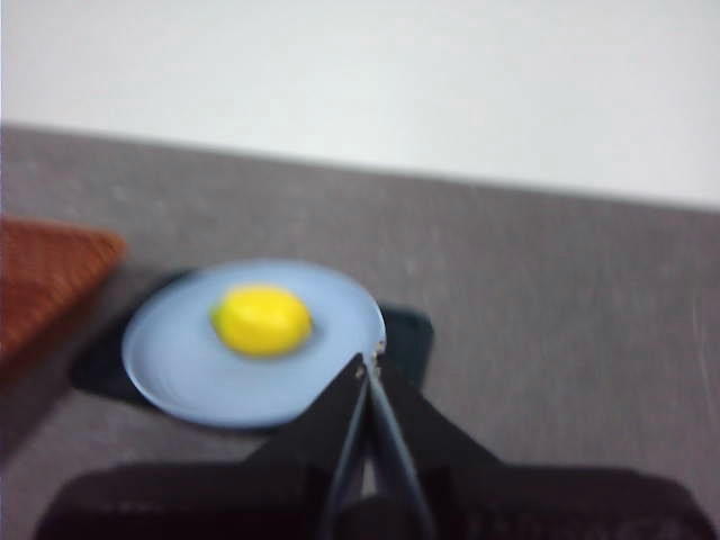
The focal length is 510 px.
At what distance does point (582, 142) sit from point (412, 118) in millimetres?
238

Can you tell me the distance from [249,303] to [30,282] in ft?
0.810

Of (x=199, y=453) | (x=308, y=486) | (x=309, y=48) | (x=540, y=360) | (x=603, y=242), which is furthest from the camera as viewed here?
(x=309, y=48)

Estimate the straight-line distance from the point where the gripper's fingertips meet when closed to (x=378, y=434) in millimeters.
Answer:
16

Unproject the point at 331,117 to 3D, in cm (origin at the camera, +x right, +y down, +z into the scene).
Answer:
(-5.6, -22.6, 76.0)

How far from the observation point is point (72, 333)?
43.5 centimetres

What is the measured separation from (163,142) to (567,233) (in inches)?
25.10

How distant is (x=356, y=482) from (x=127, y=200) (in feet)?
2.103

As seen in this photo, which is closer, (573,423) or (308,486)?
(308,486)

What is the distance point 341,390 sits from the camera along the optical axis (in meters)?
0.106

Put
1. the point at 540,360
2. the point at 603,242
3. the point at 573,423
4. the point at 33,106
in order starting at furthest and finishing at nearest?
the point at 33,106 → the point at 603,242 → the point at 540,360 → the point at 573,423

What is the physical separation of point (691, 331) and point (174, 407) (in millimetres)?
448

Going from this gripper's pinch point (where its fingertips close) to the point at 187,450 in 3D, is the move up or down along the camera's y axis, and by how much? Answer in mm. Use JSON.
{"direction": "down", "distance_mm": 94}

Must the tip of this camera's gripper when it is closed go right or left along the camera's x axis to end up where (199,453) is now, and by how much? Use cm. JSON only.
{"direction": "left", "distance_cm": 11.5}

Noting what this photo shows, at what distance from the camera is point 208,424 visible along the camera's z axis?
36.3 cm

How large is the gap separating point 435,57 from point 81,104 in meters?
0.580

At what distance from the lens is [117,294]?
1.598ft

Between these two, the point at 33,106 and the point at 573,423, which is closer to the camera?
the point at 573,423

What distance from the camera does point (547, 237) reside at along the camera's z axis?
24.07 inches

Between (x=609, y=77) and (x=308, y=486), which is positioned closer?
(x=308, y=486)

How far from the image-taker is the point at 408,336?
44.3cm

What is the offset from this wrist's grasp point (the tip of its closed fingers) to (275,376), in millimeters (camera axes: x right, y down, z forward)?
(-74, 54, 269)

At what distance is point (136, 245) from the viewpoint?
563 mm

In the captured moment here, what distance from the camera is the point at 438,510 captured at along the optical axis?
6.4 cm

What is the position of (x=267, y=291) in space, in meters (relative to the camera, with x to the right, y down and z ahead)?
(-0.080, 0.018, 0.398)

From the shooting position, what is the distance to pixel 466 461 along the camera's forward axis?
0.080 meters

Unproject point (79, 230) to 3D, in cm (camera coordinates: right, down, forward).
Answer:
(-26.2, -3.5, 46.2)
